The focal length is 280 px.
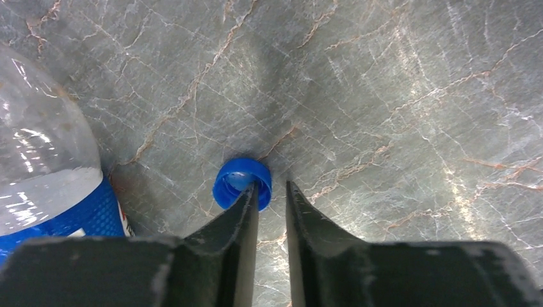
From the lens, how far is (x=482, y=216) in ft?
0.492

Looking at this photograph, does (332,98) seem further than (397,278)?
Yes

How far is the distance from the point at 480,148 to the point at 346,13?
3.56 inches

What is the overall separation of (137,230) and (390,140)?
0.165m

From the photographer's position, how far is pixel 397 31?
110mm

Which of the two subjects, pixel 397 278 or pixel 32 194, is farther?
pixel 32 194

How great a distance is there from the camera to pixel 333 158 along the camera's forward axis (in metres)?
0.141

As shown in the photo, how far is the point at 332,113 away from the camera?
12.9 cm

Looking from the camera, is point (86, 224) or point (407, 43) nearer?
point (407, 43)

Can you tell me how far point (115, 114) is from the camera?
14.0 centimetres

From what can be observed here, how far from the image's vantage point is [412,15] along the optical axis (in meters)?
0.106

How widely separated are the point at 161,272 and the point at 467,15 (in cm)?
13.1

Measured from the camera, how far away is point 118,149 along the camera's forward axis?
151mm

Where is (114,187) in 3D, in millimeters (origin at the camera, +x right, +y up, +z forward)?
(-97, -20, 165)

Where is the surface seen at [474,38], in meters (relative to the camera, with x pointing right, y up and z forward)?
(0.079, 0.046, 0.108)

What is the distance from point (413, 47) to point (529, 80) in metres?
0.051

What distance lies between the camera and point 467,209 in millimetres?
149
